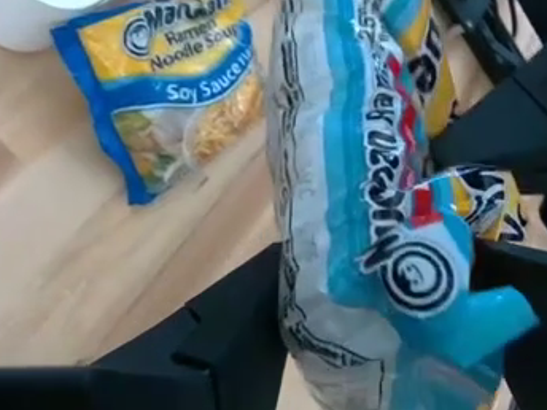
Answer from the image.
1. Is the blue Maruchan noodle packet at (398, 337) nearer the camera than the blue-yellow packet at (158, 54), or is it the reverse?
the blue Maruchan noodle packet
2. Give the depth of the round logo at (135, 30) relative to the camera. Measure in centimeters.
roughly 28.1 cm
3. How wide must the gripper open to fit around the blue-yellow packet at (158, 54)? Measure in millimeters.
roughly 113 mm
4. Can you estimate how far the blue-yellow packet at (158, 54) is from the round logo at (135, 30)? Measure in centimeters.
roughly 2.2 cm
